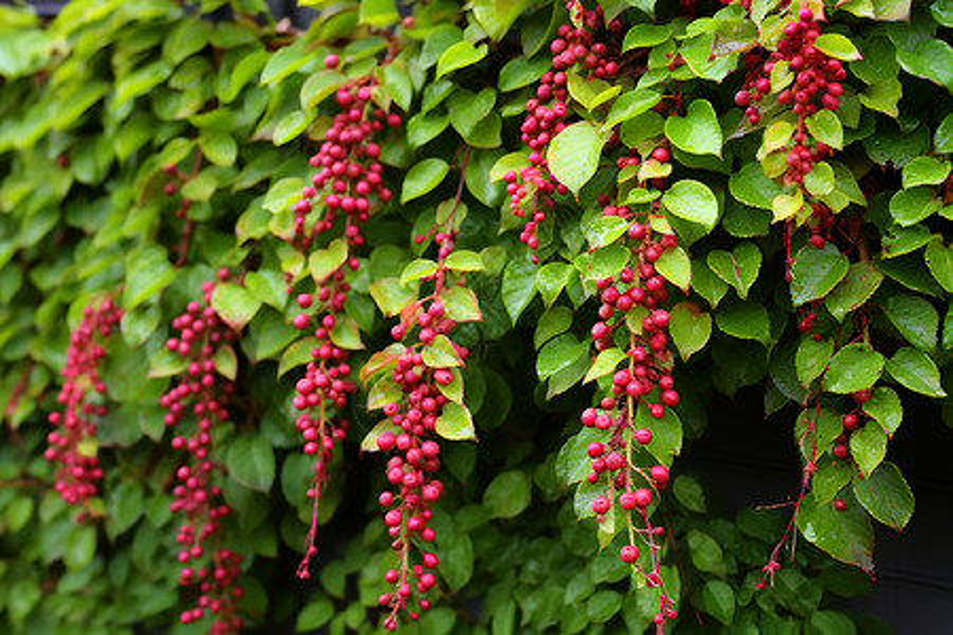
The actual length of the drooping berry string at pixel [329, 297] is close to 36.3 cm.
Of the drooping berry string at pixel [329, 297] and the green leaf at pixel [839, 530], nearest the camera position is the green leaf.
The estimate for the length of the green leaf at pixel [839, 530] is 5.8 cm.
